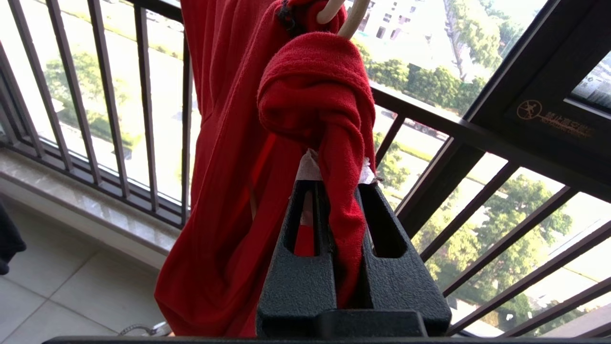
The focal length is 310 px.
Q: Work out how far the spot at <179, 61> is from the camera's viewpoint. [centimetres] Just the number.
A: 76.6
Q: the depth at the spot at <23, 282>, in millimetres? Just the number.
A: 1144
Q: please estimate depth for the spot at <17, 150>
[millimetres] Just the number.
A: 1172
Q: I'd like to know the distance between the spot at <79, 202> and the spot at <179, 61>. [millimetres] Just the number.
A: 756
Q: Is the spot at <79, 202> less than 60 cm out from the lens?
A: nope
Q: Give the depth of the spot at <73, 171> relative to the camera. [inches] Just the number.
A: 45.4
